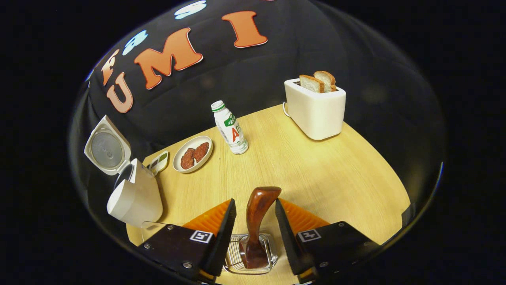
Can you estimate how wide the bottle actually is, in centimeters? Roughly is fine.
6
For this image, determine the depth of the bottle. (in centimeters) Roughly is fine.
35
For this image, determine the depth of the tabletop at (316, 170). (in centimeters) Roughly is fine.
28
how far away is the toaster from the camera in this shot
(in centimeters) Roughly is fine.
27
Work out how far the wooden spoon is from the camera's viewpoint. (in centimeters) Roughly is fine.
12
